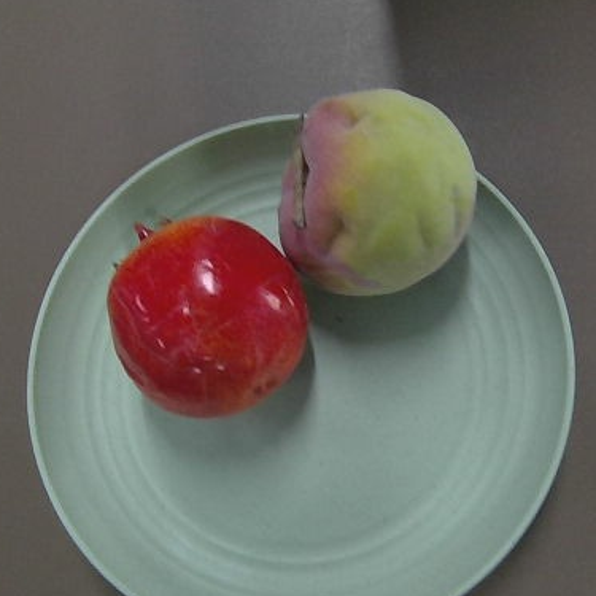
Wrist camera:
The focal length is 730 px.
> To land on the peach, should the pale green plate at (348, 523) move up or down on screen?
up
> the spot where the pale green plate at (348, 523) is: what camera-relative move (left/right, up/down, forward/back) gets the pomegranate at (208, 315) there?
right 52 millimeters / down 87 millimeters / forward 44 millimeters
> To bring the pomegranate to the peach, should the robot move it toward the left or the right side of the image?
right
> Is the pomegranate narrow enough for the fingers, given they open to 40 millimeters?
nope
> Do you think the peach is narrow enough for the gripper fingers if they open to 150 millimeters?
yep
